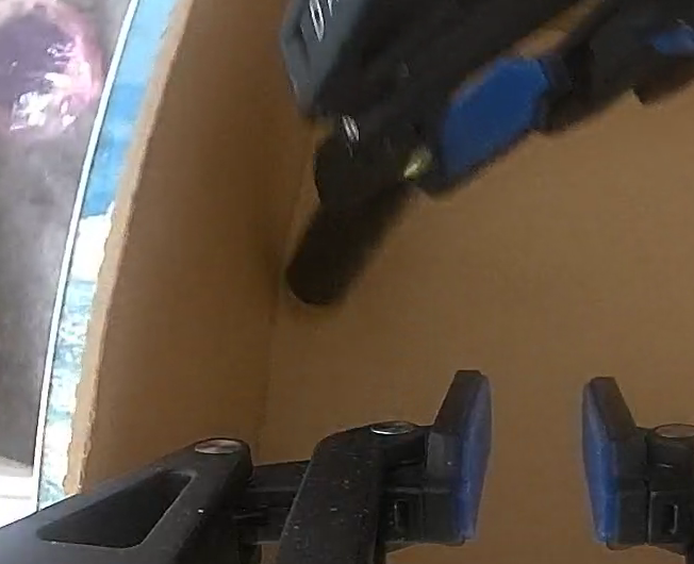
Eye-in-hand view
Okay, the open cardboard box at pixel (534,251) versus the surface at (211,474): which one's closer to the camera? the surface at (211,474)
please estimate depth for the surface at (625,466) 10 centimetres
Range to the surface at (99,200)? 31 centimetres
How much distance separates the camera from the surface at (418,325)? 29 centimetres
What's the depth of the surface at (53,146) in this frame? 90 centimetres
